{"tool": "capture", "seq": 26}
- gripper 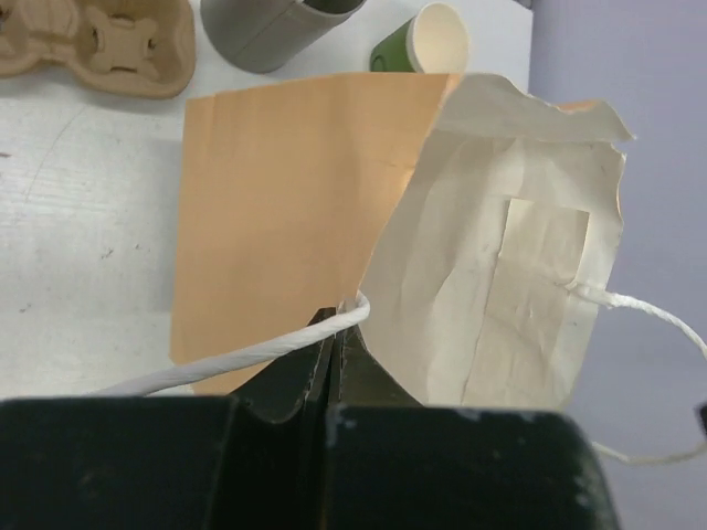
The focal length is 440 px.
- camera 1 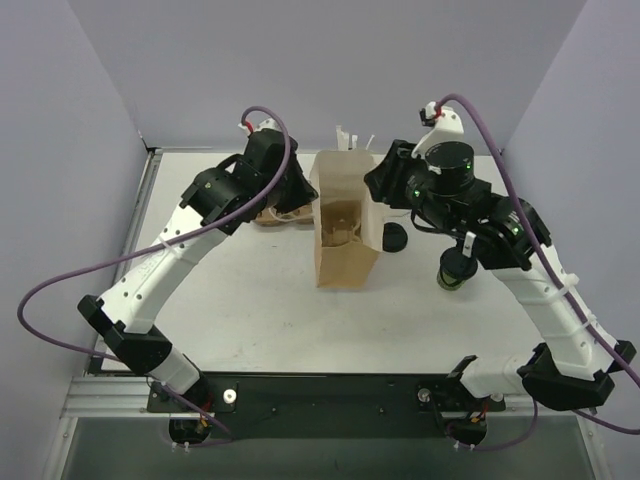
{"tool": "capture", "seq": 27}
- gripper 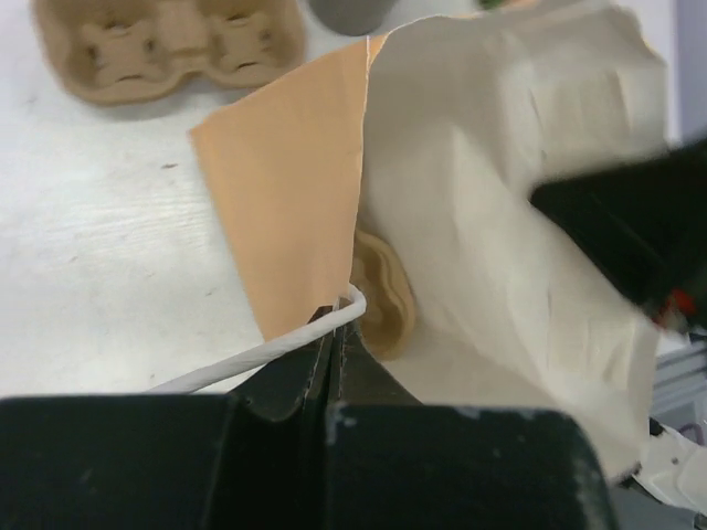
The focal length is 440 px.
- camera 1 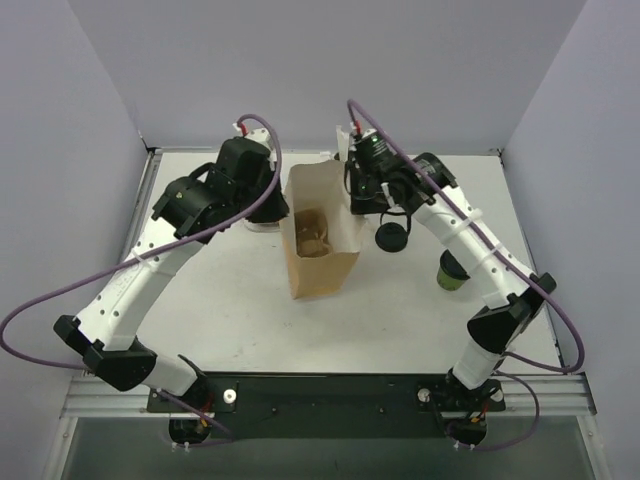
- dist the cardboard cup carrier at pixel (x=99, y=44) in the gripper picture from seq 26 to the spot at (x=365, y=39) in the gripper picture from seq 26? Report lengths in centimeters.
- 30.7 cm
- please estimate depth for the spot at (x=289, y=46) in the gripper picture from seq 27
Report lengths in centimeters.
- 40.5 cm
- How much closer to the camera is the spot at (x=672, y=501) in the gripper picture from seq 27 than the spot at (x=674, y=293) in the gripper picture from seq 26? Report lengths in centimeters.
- 17.2 cm
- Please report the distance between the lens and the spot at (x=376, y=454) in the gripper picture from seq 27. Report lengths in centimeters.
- 3.1 cm
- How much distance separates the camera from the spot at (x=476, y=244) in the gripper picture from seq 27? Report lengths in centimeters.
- 23.5 cm
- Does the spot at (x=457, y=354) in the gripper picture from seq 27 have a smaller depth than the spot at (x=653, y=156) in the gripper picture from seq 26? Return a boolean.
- True
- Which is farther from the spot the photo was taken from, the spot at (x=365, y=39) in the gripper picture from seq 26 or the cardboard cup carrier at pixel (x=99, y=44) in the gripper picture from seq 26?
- The spot at (x=365, y=39) in the gripper picture from seq 26
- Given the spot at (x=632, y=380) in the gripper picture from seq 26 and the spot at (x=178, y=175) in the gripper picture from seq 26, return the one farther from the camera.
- The spot at (x=632, y=380) in the gripper picture from seq 26
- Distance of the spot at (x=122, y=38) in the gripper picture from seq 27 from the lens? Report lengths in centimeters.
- 38.9 cm
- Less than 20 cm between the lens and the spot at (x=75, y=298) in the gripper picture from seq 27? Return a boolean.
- False
